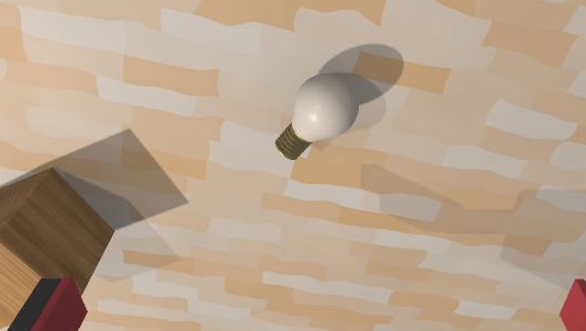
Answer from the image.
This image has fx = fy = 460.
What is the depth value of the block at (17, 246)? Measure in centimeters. 18.9
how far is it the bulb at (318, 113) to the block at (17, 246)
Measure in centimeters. 13.0
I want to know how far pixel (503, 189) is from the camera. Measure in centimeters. 21.3
